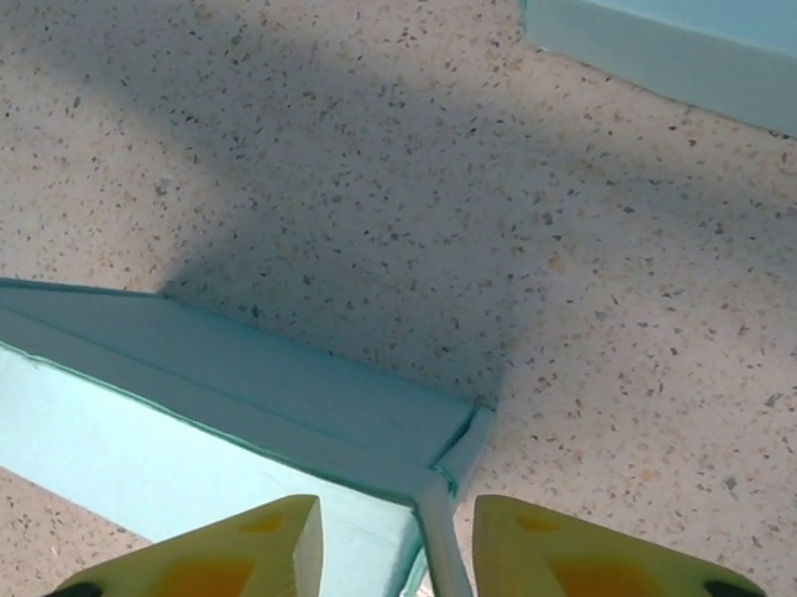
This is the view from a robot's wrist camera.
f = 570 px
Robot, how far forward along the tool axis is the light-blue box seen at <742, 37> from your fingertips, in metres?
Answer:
0.11
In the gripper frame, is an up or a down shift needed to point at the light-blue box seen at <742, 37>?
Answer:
up
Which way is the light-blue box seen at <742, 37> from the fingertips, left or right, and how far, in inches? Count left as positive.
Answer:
-4
